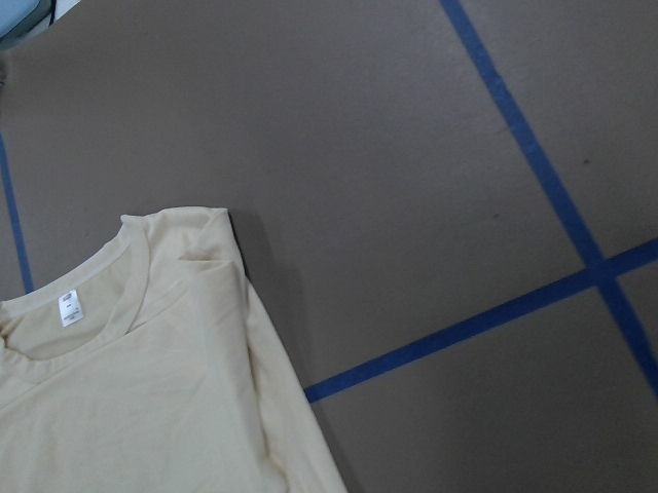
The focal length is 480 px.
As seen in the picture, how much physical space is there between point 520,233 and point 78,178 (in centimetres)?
35.3

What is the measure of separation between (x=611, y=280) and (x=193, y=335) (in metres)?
0.257

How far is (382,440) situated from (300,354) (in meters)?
0.072

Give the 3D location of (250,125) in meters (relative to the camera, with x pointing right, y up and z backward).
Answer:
(-0.058, 0.087, -0.347)

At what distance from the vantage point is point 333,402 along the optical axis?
29.5 centimetres

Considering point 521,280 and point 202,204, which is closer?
point 521,280

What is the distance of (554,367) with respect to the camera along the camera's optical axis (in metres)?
0.254

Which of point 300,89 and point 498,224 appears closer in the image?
point 498,224

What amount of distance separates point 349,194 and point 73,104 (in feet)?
0.911

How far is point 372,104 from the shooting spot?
0.314 metres

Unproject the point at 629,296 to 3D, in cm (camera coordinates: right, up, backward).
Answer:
(15.5, -2.7, -24.5)

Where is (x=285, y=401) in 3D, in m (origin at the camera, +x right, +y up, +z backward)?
(-0.028, -0.096, -0.292)

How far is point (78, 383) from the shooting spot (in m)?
0.368

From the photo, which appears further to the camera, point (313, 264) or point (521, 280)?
point (313, 264)

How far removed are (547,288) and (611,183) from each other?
0.066 meters

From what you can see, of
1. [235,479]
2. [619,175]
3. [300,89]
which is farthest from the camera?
[300,89]

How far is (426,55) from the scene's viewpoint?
0.999 feet

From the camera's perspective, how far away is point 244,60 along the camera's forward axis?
35.7 centimetres

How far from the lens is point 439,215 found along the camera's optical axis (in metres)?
0.287

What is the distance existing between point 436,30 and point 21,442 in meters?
0.442

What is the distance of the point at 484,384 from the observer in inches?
10.43

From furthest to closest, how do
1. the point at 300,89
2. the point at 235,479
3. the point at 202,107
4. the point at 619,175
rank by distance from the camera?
the point at 202,107 → the point at 300,89 → the point at 235,479 → the point at 619,175

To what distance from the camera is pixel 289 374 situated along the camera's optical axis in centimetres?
29.6
